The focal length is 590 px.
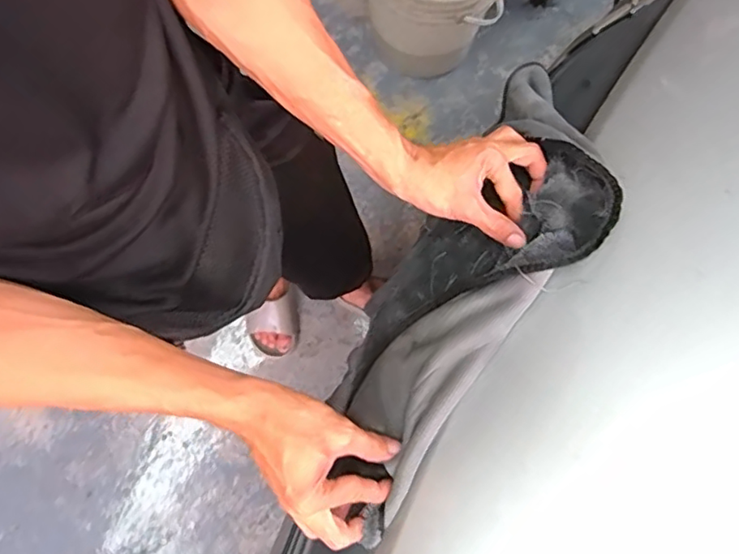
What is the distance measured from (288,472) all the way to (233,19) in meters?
0.332

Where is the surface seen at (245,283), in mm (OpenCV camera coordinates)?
(-108, 6, 518)

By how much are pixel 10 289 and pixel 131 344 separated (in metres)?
0.085

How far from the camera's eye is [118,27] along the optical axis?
31.8 centimetres

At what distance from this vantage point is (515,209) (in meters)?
0.531

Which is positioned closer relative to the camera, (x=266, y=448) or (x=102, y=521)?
(x=266, y=448)

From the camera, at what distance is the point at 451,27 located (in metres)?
1.251

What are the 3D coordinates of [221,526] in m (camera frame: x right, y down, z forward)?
(-0.340, 0.570, 1.366)

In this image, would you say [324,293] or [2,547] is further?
[2,547]

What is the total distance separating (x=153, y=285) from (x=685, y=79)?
520 mm

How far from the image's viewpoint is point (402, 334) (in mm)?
562

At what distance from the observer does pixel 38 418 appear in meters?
1.407

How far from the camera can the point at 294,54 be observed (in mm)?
427

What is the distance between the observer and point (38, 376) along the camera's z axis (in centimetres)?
38.9

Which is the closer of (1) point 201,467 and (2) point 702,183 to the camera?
(2) point 702,183

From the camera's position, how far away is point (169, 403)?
0.432m

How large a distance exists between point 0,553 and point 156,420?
0.447 m

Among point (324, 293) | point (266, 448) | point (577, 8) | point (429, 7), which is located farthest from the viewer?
point (577, 8)

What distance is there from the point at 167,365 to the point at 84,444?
3.738 feet

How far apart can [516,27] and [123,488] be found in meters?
1.500

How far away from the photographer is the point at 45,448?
139.8cm

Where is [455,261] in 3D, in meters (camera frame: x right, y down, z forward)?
(0.085, -0.015, 0.581)

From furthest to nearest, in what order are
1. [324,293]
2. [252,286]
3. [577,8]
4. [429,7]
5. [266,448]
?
[577,8], [429,7], [324,293], [252,286], [266,448]
